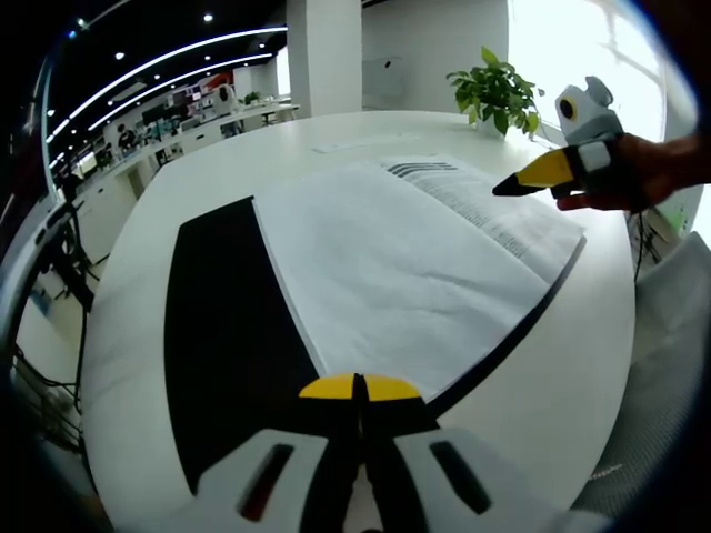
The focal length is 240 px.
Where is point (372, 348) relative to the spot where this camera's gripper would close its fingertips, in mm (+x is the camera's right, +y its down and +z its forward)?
(5, -10, 18)

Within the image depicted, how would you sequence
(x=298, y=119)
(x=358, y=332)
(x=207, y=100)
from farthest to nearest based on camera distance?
(x=207, y=100), (x=298, y=119), (x=358, y=332)

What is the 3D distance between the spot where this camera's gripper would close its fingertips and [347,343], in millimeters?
26

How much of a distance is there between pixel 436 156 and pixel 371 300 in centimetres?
35.8

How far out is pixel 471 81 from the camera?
1.995 ft

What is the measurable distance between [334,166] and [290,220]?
0.172 meters

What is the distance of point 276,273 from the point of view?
0.182 m

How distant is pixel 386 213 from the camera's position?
235mm

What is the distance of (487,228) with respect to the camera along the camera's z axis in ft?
0.697

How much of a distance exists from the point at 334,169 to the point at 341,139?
217 millimetres

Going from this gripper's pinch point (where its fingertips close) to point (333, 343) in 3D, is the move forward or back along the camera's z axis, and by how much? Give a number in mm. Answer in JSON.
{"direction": "forward", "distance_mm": 21}

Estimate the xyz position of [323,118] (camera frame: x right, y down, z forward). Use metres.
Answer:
(-0.142, -0.614, 0.822)

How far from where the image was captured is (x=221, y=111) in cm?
284.7

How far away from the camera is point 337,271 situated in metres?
0.180

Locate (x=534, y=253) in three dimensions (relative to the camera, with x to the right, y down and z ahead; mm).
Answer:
(176, -13, 184)

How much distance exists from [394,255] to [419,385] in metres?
0.106

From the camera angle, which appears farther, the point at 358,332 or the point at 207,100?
the point at 207,100

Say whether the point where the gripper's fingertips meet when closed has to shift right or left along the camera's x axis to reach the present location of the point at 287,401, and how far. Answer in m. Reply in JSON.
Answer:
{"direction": "left", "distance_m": 0.043}

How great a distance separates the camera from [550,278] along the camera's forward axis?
6.33 inches

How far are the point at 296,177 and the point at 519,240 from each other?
311 mm

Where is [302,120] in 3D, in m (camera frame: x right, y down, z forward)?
(-0.229, -0.605, 0.815)

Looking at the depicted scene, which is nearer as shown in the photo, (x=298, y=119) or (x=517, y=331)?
(x=517, y=331)

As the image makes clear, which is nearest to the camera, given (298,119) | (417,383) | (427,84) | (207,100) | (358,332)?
(417,383)

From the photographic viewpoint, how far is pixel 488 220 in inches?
8.76

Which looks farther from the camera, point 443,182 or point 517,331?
point 443,182

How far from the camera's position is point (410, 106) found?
2.488 m

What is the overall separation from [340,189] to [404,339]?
20.8 cm
